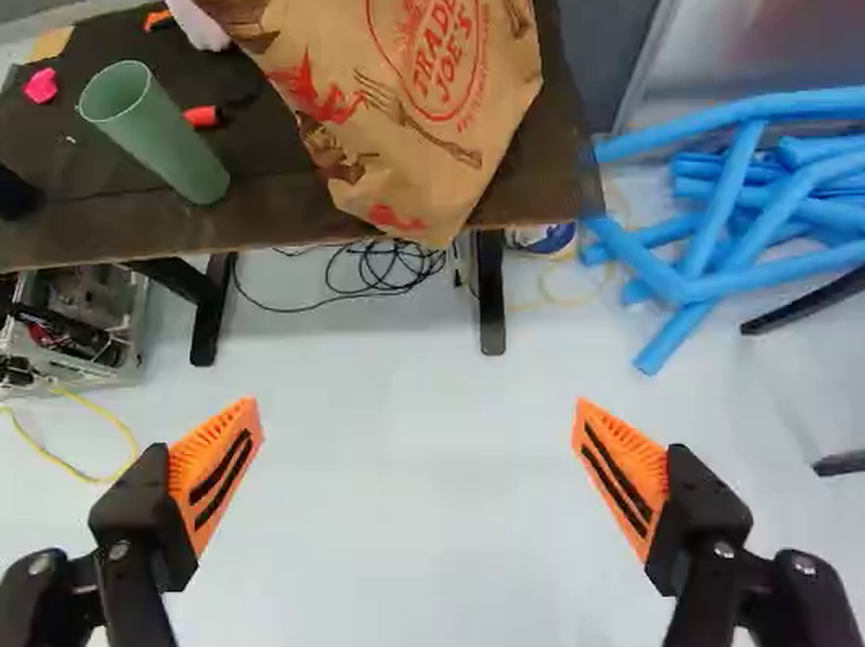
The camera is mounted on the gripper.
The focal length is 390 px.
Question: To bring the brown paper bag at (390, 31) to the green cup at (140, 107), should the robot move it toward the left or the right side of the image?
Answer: Left.

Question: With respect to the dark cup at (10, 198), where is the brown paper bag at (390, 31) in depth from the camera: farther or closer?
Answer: Closer.

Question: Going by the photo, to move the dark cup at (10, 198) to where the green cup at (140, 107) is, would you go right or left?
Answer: Right.

